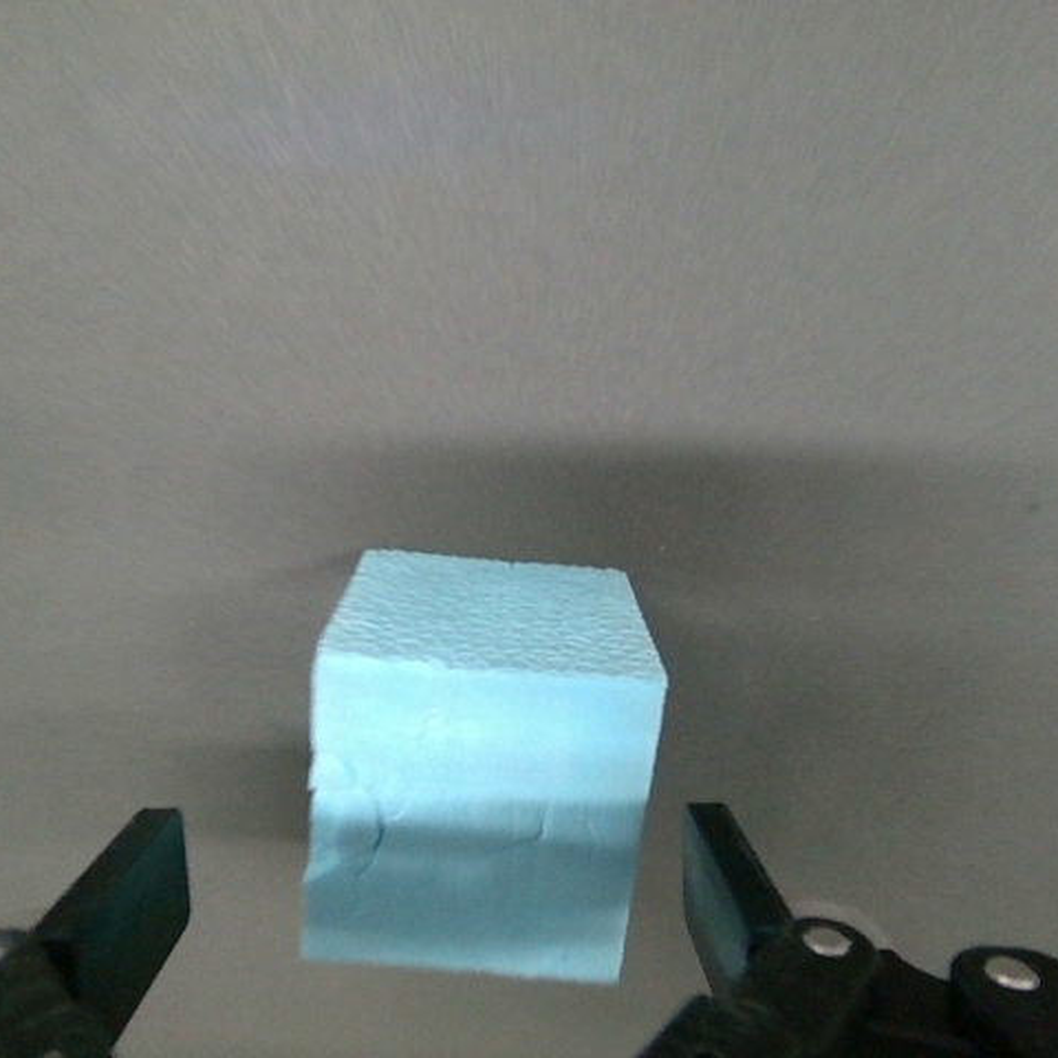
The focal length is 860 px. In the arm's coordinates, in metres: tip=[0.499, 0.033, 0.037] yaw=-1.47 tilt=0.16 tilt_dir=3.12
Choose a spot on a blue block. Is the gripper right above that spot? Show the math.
Blue block: at (488, 693)
Spot straight below the gripper: (438, 861)
Error right in the image ~ 0.011 m
Error up in the image ~ 0.049 m
Image right, in the arm's axes = (cos(yaw), sin(yaw)) = (cos(-1.47), sin(-1.47)) = (0.101, -0.995)
Image up, in the arm's axes = (-sin(yaw), cos(yaw)) = (0.995, 0.101)
Move = error right * image right + error up * image up = 0.011 * (0.101, -0.995) + 0.049 * (0.995, 0.101) = (0.050, -0.006) m
Target = tip + move = (0.499, 0.033) + (0.050, -0.006) = (0.549, 0.027) m
Distance to move = sqrt(0.050**2 + (-0.006)**2) = 0.050 m
Lined up (within 0.02 m)? 0.050 >= 0.02, so no
